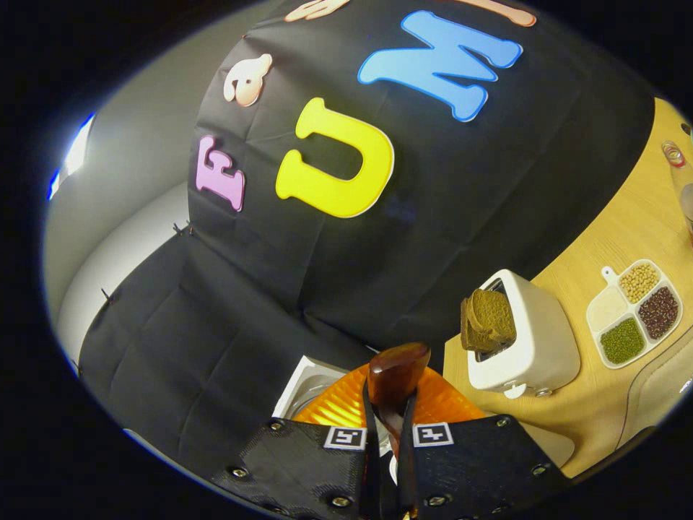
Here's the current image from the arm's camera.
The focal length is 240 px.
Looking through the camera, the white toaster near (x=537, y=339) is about 21 cm away.
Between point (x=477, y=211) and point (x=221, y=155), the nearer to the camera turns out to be point (x=477, y=211).
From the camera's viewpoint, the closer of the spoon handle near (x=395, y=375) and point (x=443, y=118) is the spoon handle near (x=395, y=375).
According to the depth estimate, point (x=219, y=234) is 81 cm from the camera.
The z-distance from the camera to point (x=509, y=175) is 35 cm.
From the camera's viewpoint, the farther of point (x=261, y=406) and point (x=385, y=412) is point (x=261, y=406).
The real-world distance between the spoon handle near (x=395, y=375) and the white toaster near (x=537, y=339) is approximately 27 cm.
